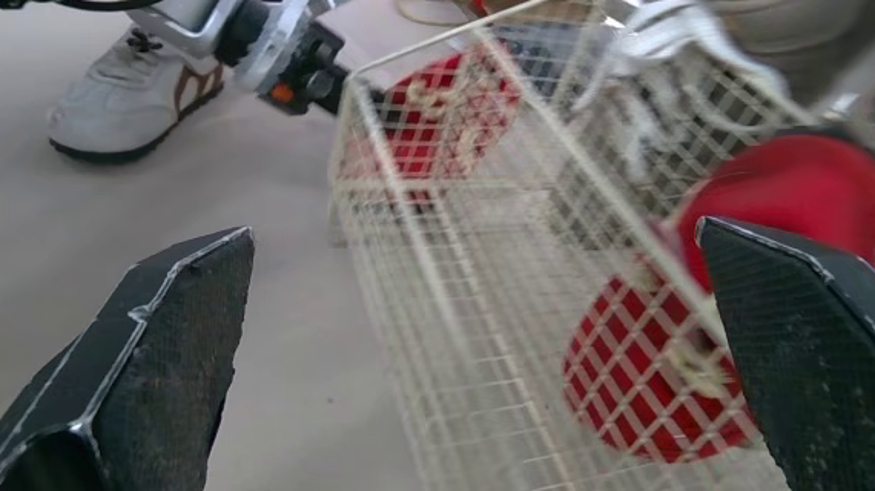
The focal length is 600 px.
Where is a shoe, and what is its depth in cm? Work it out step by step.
Pixel: (143, 86)
Opposite edges: (96, 61), (165, 135)
Size in pixels = √((165 - 96)² + (135 - 61)²) = 101 px
Actual size ≈ 7.1 cm
Distance = focal length × actual size / size in pixels = 600 × 7.1 / 101 = 42.2 cm
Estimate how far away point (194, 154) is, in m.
0.435
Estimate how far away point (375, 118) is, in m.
0.337
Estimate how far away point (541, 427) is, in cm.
30.0
